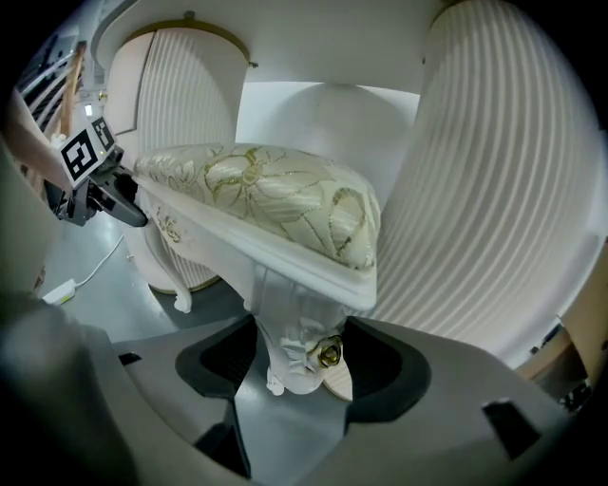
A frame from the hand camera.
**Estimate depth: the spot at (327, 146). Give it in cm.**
45.3 centimetres

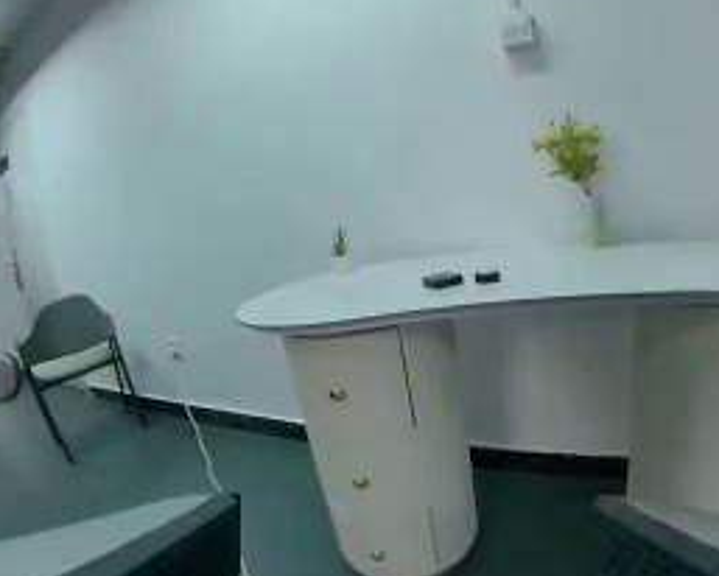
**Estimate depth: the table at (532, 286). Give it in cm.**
66.9 centimetres

